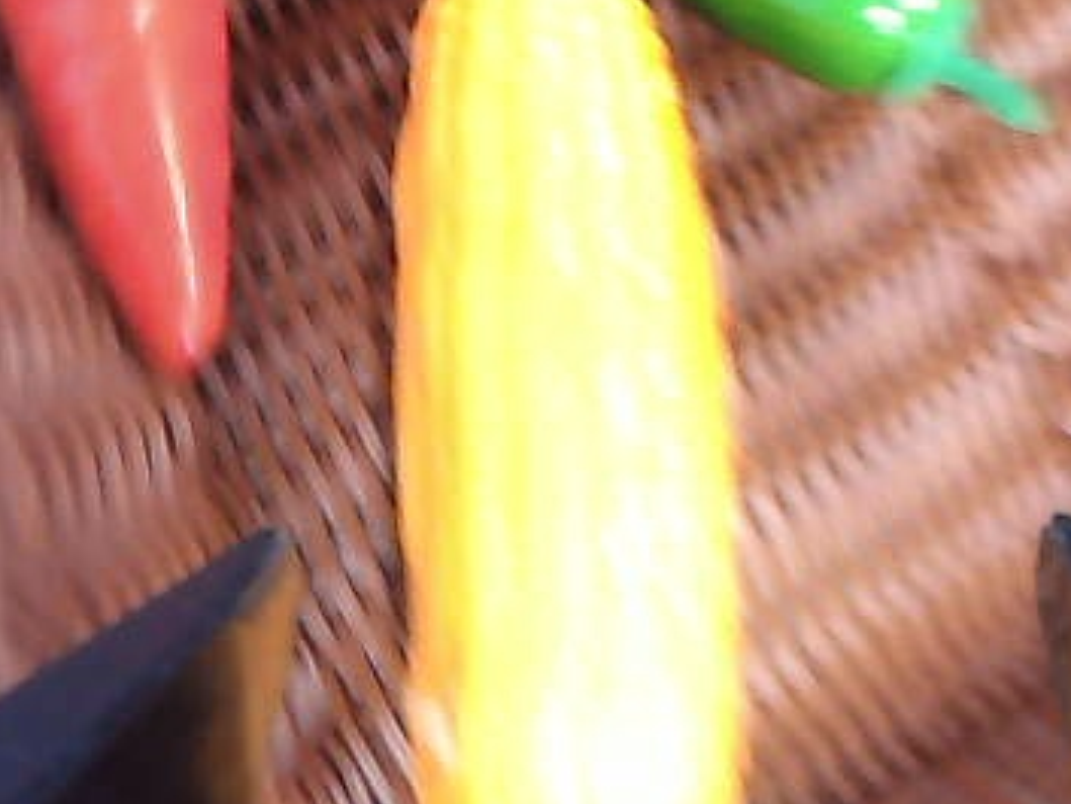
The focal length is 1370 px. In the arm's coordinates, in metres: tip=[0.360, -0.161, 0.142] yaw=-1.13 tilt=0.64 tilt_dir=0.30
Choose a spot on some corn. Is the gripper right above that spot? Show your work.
Corn: at (562, 444)
Spot straight below the gripper: (635, 578)
Error right in the picture ≈ -0.010 m
Error up in the picture ≈ 0.017 m
Picture right, in the arm's axes = (cos(yaw), sin(yaw)) = (cos(-1.13), sin(-1.13)) = (0.427, -0.904)
Picture up, in the arm's axes = (-sin(yaw), cos(yaw)) = (0.904, 0.427)
Move = error right · picture right + error up · picture up = -0.010 · (0.427, -0.904) + 0.017 · (0.904, 0.427) = (0.011, 0.016) m
New position = tip + move = (0.360, -0.161) + (0.011, 0.016) = (0.371, -0.145) m
Distance to move = √(0.011² + 0.016²) = 0.019 m
Lined up (within 0.02 m)? 0.019 < 0.02, so yes
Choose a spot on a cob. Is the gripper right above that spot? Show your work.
Cob: at (650, 717)
Spot straight below the gripper: (635, 578)
Error right in the picture ≈ 0.002 m
Error up in the picture ≈ -0.017 m
Picture right, in the arm's axes = (cos(yaw), sin(yaw)) = (cos(-1.13), sin(-1.13)) = (0.427, -0.904)
Picture up, in the arm's axes = (-sin(yaw), cos(yaw)) = (0.904, 0.427)
Move = error right · picture right + error up · picture up = 0.002 · (0.427, -0.904) + (-0.017) · (0.904, 0.427) = (-0.015, -0.009) m
New position = tip + move = (0.360, -0.161) + (-0.015, -0.009) = (0.345, -0.170) m
Distance to move = √((-0.015)² + (-0.009)²) = 0.017 m
Lined up (within 0.02 m)? 0.017 < 0.02, so yes
